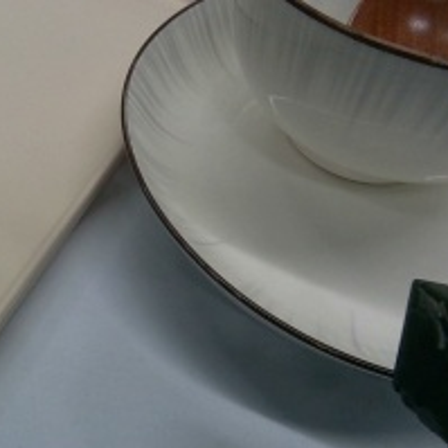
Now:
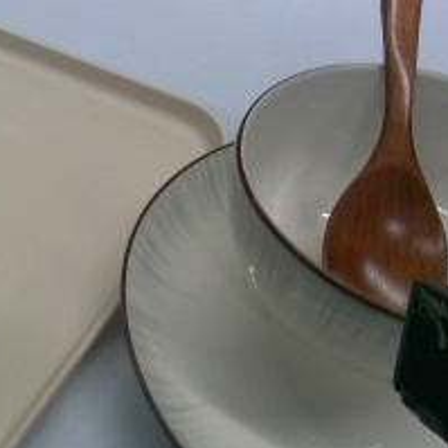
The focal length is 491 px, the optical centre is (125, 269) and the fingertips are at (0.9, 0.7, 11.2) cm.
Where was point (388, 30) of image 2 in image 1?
out of view
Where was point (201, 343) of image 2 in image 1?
[211, 186]
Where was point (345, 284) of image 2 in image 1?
[383, 41]
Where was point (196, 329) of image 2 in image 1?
[206, 175]
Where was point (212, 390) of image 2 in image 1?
[229, 229]
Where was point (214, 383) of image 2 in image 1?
[230, 222]
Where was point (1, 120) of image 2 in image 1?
out of view
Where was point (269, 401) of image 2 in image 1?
[290, 238]
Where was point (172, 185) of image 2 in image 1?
[166, 29]
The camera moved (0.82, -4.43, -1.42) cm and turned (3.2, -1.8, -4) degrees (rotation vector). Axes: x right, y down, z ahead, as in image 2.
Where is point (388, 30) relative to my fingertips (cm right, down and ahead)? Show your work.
In image 1: out of view, so can't triangulate
Estimated depth ~ 18.0 cm
Right of the camera ~ 9.8 cm
Down from the camera ~ -8.9 cm
Offset = (right, down, depth) - fingertips = (9.8, -8.9, 18.0) - (0.9, 0.7, 11.2) = (8.9, -9.6, 6.8) cm
If I closed now, would that point be between the fingertips? no
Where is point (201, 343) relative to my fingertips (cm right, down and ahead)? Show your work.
In image 1: (211, 186)
Lens distortion: small
Without the rotation = (211, 186) rotated by (-3.2, 1.8, 4) degrees = (231, 220)
Disparity in y = 220 - 343 = -123 px
Pixels from centre = 220 - 269 = -49 px
Depth = (focal length * move down - pixels from centre * move ahead) / disparity = (491 * (-4.43) - (-49) * (-1.42)) / (-123) = (-2175.13 - 69.58) / (-123) = -2244.71 / (-123) = 18.2 cm
Right of the camera = (x - centre x) * depth / focal length = (201 - 125) * 18.2 / 491 = 2.8 cm
Down from the camera = (y - centre y) * depth / focal length = (343 - 269) * 18.2 / 491 = 2.7 cm
Offset = (right, down, depth) - fingertips = (2.8, 2.7, 18.2) - (0.9, 0.7, 11.2) = (1.9, 2.0, 7.0) cm
If I closed now, would that point be between the fingertips? no
